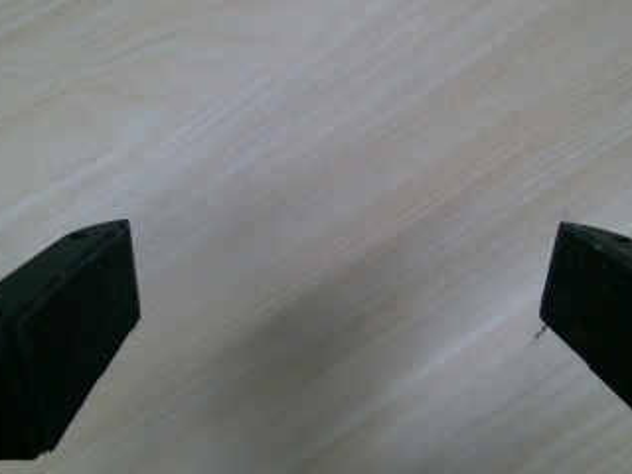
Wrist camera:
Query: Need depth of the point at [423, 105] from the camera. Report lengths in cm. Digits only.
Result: 15.8
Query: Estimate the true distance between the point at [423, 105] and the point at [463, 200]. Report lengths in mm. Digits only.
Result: 38
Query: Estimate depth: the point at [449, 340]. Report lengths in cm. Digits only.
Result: 14.4
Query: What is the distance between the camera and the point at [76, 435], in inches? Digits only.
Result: 5.3
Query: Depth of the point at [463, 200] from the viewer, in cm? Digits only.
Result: 15.3
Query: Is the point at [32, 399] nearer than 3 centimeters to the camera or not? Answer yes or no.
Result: no
